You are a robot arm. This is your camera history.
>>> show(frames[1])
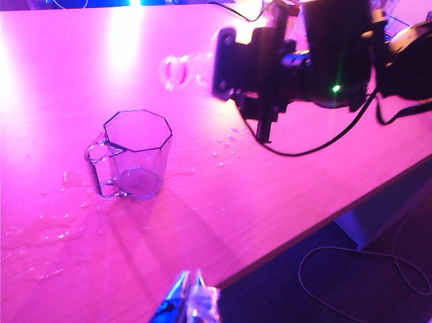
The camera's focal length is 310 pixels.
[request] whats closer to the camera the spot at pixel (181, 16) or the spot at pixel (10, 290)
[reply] The spot at pixel (10, 290)
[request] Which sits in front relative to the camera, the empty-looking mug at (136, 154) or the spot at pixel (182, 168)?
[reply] The empty-looking mug at (136, 154)
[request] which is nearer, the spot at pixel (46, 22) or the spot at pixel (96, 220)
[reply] The spot at pixel (96, 220)
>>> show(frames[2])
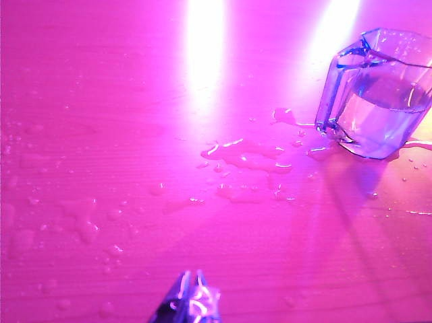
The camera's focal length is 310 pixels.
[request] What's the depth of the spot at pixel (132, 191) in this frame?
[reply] 10.2 in
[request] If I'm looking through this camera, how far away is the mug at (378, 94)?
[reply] 10.2 in
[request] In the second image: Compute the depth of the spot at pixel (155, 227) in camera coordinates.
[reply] 9.2 in
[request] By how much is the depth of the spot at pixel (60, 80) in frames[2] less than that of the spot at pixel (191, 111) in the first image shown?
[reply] 8.8 in
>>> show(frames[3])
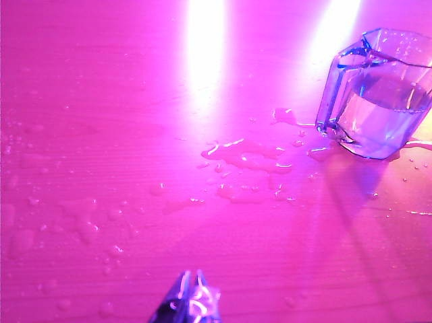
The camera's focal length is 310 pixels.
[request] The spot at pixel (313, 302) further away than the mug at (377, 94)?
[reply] No
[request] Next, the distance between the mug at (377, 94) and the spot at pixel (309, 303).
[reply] 7.0 in
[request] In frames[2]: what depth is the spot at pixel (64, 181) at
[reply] 10.3 in
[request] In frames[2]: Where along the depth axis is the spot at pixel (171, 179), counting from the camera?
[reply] 10.7 in
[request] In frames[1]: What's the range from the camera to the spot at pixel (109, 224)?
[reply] 15.6 in
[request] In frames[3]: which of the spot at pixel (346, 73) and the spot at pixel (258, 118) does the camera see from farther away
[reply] The spot at pixel (258, 118)
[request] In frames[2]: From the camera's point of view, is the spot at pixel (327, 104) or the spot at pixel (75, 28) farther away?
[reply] The spot at pixel (75, 28)
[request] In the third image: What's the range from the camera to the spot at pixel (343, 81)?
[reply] 10.8 in
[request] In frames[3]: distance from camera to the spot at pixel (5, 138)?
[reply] 11.6 in
